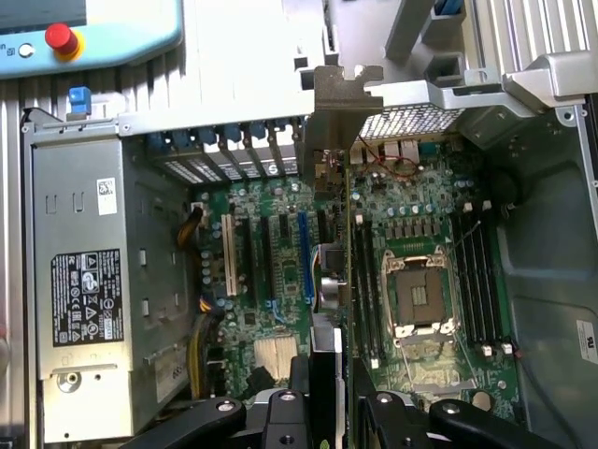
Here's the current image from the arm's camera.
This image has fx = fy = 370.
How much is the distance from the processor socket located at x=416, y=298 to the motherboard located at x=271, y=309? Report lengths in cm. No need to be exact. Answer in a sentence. The segment joining the processor socket located at x=416, y=298 and the motherboard located at x=271, y=309 has a length of 15 cm.
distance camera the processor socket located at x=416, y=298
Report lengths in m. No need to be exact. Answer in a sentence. The distance between the lens and the processor socket located at x=416, y=298 is 0.39 m.
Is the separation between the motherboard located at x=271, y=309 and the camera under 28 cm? no
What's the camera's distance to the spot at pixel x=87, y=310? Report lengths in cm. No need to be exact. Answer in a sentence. Measured from the camera, the spot at pixel x=87, y=310 is 25 cm away.
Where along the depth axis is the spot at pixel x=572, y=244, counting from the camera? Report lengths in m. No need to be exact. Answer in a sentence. The spot at pixel x=572, y=244 lies at roughly 0.27 m from the camera.
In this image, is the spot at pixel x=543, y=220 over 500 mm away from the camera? no
